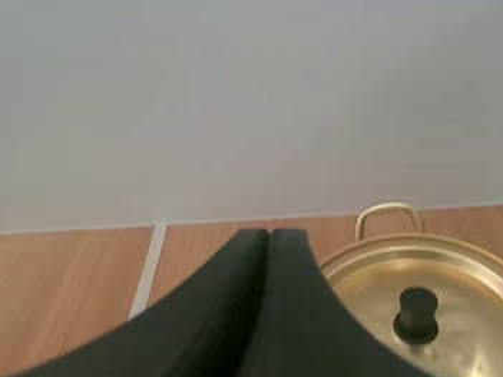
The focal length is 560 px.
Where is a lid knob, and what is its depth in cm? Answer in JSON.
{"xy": [414, 323], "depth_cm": 32.6}
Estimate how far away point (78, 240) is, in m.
0.536
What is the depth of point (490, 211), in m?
0.549
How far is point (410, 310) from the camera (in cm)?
32.4
